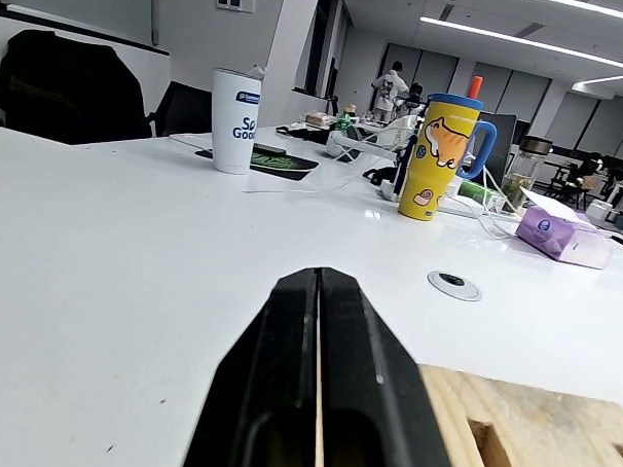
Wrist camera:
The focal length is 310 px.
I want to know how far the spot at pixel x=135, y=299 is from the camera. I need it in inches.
approx. 8.6 in
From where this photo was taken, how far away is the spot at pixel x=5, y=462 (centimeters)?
approx. 11.3 cm
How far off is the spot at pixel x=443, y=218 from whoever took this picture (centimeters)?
approx. 63.1 cm
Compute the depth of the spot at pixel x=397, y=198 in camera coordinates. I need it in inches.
approx. 25.3 in
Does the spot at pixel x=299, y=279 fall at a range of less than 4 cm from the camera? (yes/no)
no
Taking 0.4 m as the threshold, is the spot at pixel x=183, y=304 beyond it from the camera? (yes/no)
no
